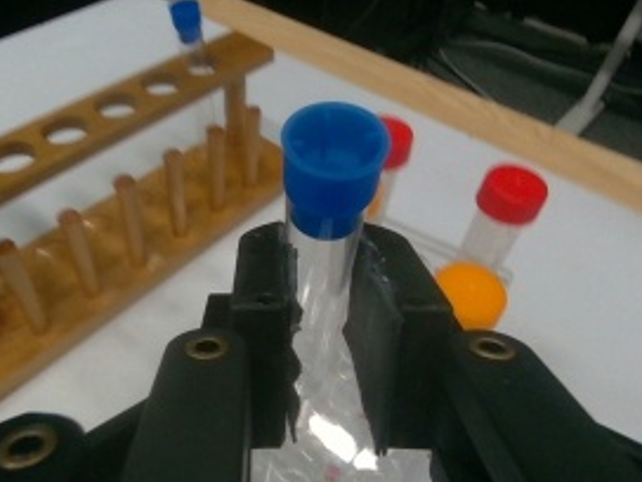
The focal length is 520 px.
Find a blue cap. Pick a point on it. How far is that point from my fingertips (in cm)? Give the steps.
Where the fingertips would meet: pixel (308, 270), depth ≈ 11.2 cm
Blue cap: pixel (336, 164), depth ≈ 6.8 cm
Forward = object depth − fingertip depth = 6.8 − 11.2 = -4.4 cm
Right of the fingertips ≈ 0.0 cm
Down from the fingertips ≈ -1.7 cm
Straight-line distance = √(forward² + right² + down²) = √((-4.4)² + 0.0² + (-1.7)²) = 4.7 cm
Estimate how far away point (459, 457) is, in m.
0.07
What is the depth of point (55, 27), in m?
0.51
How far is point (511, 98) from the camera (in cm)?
162.7
